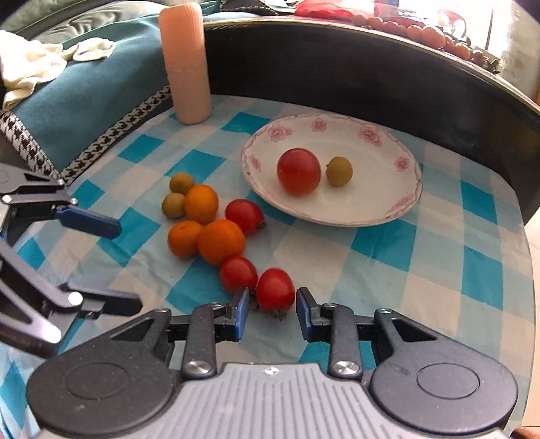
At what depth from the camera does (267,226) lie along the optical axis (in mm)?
227

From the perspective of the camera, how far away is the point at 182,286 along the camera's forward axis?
0.193 meters

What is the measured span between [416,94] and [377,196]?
0.174 m

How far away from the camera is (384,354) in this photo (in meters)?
0.069

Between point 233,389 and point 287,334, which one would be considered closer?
point 233,389

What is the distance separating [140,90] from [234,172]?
234mm

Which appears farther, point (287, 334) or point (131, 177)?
point (131, 177)

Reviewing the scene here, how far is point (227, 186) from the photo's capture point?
26.2 centimetres

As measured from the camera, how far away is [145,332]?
7.7 cm

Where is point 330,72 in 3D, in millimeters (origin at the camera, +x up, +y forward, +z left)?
(229, 294, -84)

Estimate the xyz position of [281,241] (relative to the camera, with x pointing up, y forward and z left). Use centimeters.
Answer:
(-0.6, 21.7, -0.9)

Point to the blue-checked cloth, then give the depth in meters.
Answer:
(387, 270), 0.194 meters

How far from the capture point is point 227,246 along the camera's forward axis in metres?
0.182

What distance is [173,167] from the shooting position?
286mm

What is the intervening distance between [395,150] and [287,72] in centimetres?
20.6

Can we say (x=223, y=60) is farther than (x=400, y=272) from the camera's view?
Yes

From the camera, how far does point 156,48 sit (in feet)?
0.968

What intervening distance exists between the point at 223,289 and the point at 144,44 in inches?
15.73
